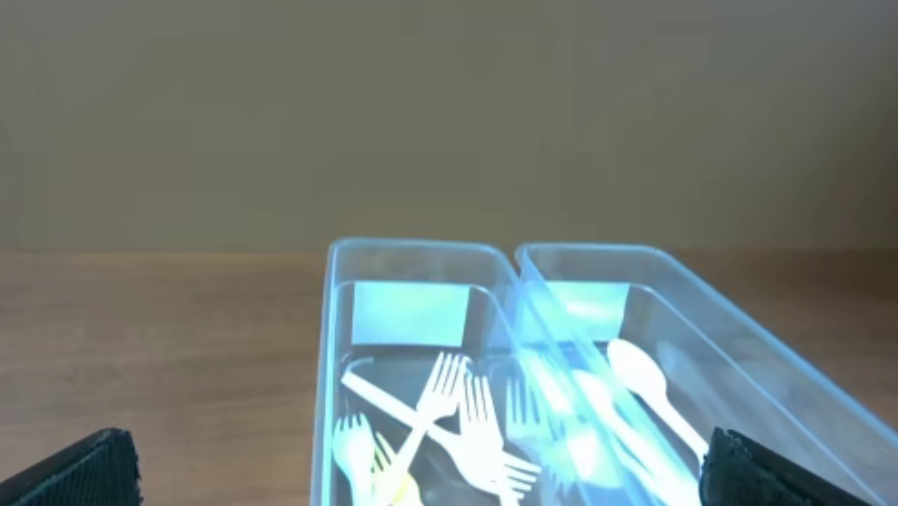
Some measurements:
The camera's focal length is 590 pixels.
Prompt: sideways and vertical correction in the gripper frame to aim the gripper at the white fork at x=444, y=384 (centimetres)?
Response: To line the gripper up with the white fork at x=444, y=384 in its own frame, it should move 1.6 cm to the right and 21.8 cm down.

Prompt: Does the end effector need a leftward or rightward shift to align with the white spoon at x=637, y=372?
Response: The white spoon at x=637, y=372? right.

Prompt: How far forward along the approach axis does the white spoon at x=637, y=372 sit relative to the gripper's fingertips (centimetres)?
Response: The white spoon at x=637, y=372: 31.6 cm.

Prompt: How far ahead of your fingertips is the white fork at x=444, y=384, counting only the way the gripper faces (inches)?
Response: About 11.3 in, forward only.

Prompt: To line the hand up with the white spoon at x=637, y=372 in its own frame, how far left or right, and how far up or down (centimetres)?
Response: The gripper should go 17.3 cm to the right and 22.8 cm down.

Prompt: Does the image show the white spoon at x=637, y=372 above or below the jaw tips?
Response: In the image, the white spoon at x=637, y=372 is above the jaw tips.

